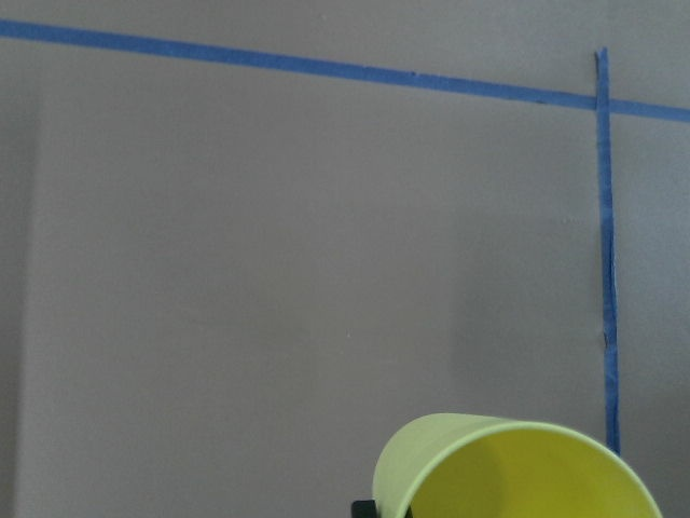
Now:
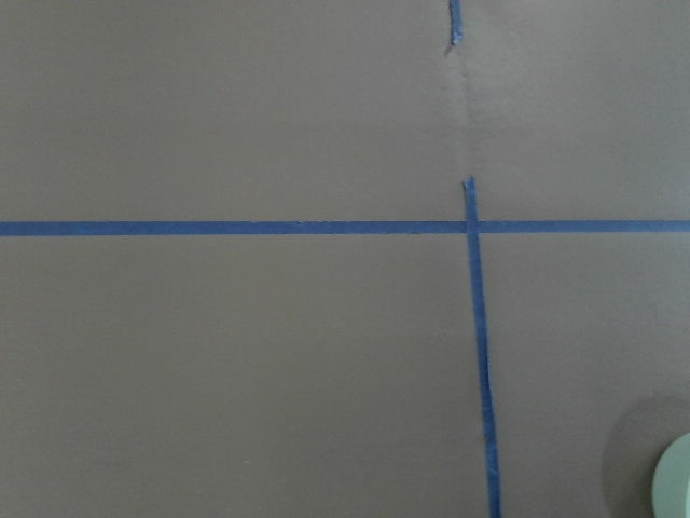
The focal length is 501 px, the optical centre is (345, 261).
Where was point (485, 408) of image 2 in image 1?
[607, 306]
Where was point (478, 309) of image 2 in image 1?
[605, 196]
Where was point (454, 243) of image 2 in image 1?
[582, 120]
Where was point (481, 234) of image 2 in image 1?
[612, 114]
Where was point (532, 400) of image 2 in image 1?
[656, 303]
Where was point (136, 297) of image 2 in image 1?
[227, 135]
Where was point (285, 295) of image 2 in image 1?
[395, 154]
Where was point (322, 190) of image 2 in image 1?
[442, 41]
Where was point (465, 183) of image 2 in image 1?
[598, 55]
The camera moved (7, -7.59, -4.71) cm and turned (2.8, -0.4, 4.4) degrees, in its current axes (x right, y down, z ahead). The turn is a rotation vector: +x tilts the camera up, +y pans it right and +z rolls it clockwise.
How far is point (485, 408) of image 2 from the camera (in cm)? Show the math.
Match in image 1: (607, 306)
Lens distortion: small
Corrected for the turn = (607, 306) rotated by (-2.8, 0.4, -4.4) degrees = (616, 310)
Shift in x = 616 − 485 = 131 px
Pixels from centre = 616 − 345 = 271 px
Depth = (focal length × move right − pixels from centre × move ahead) ÷ shift = (501 × 7 − 271 × (-4.71)) ÷ 131 = (3507 − (-1276.41)) ÷ 131 = 4783.41 ÷ 131 = 36.5 cm
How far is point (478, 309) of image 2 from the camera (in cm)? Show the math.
Match in image 1: (605, 196)
Lens distortion: small
Corrected for the turn = (605, 196) rotated by (-2.8, 0.4, -4.4) degrees = (603, 201)
Shift in x = 603 − 478 = 125 px
Pixels from centre = 603 − 345 = 258 px
Depth = (focal length × move right − pixels from centre × move ahead) ÷ shift = (501 × 7 − 258 × (-4.71)) ÷ 125 = (3507 − (-1215.18)) ÷ 125 = 4722.18 ÷ 125 = 37.8 cm
